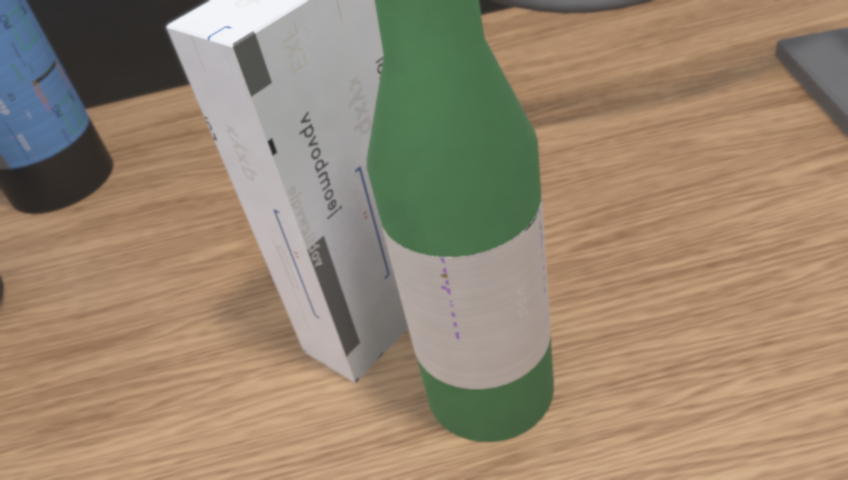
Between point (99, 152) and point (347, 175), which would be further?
point (99, 152)

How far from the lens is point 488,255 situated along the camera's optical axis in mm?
250

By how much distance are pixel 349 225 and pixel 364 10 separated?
8.9 cm

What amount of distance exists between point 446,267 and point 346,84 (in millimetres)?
86

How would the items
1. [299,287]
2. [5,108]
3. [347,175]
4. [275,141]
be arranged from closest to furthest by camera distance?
[275,141] < [347,175] < [299,287] < [5,108]

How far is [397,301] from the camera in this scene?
14.36 inches

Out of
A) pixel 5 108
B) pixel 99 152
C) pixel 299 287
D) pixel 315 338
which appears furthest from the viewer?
pixel 99 152

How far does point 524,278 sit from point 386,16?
0.350 feet

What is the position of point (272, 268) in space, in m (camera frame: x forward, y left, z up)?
(0.337, 0.069, -0.013)

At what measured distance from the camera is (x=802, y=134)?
0.446 m

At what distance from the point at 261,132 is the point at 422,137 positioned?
6.8 cm

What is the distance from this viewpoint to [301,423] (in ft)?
1.144

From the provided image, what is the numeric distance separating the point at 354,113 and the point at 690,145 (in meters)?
0.251

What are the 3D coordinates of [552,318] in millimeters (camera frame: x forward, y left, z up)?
(372, -65, -40)

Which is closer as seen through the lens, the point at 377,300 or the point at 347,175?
the point at 347,175

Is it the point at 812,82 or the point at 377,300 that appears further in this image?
the point at 812,82

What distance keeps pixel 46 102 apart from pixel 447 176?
359 millimetres

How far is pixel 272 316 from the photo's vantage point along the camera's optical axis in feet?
1.326

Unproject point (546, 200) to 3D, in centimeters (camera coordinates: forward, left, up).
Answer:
(43.9, -7.3, 2.4)

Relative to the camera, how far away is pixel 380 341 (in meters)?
0.365

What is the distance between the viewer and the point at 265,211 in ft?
0.992

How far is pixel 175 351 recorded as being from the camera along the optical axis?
39.6 centimetres

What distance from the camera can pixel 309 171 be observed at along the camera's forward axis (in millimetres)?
286
